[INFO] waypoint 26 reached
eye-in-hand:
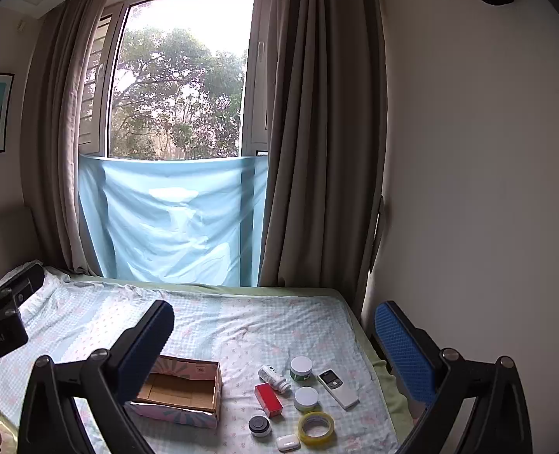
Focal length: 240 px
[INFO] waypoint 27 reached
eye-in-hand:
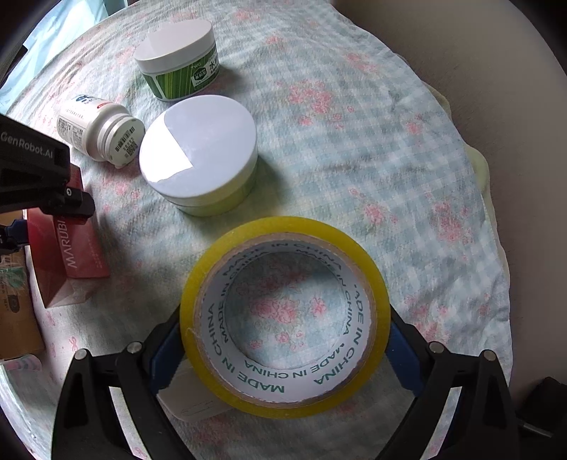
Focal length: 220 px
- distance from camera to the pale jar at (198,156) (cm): 11
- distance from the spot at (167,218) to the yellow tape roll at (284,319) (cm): 11
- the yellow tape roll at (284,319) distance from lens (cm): 15
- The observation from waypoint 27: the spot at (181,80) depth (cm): 14
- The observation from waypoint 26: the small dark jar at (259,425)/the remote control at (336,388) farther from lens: remote control
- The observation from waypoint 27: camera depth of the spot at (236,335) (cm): 14
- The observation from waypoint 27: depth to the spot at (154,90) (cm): 15
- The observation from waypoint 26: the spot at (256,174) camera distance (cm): 110
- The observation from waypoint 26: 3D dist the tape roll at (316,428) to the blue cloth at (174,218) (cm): 114
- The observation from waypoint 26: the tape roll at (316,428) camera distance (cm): 48
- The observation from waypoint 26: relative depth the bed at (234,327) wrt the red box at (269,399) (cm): 34
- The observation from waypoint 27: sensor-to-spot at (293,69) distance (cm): 19
